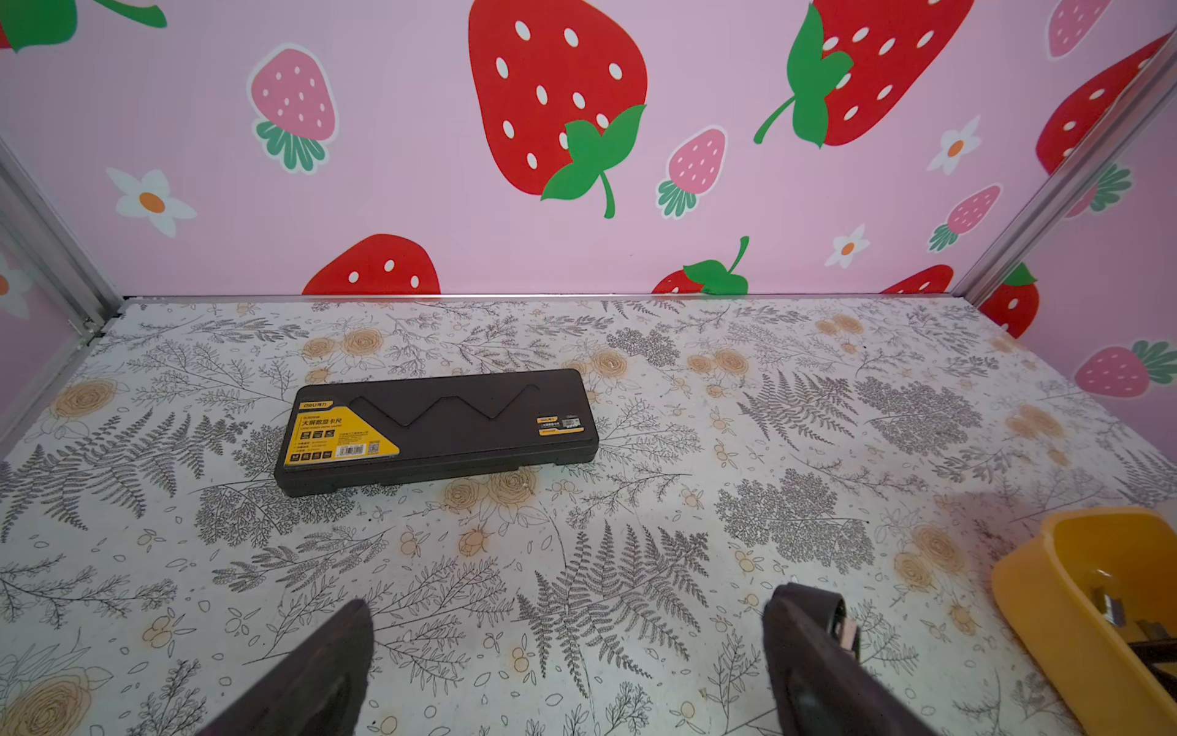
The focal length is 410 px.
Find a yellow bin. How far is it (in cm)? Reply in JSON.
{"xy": [1044, 599], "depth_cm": 28.4}
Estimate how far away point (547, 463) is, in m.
0.359
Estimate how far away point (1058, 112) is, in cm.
51.3
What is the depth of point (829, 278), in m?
0.626
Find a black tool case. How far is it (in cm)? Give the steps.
Location: (411, 430)
Edge pixels: (282, 443), (589, 407)
Apparent size = sqrt((589 - 282)^2 + (443 - 407)^2) = 309 px
Real size: about 24.4 cm
Distance = focal length * real size / apparent size = 410 * 24.4 / 309 = 32.4 cm
